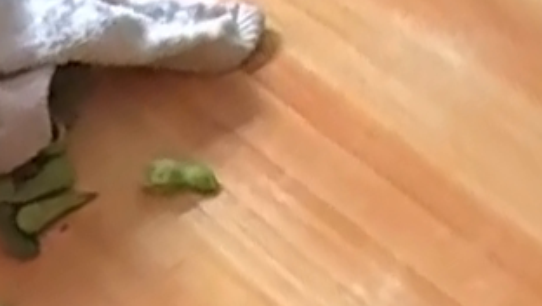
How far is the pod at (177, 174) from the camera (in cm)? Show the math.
Endpoints: (144, 177), (219, 181)
True span: about 3.4 cm
Apparent span = sqrt((219 - 144)^2 + (181 - 177)^2) = 75 px
Focal length: about 1050 px
Depth = focal length * true span / apparent span = 1050 * 3.4 / 75 = 47.6 cm
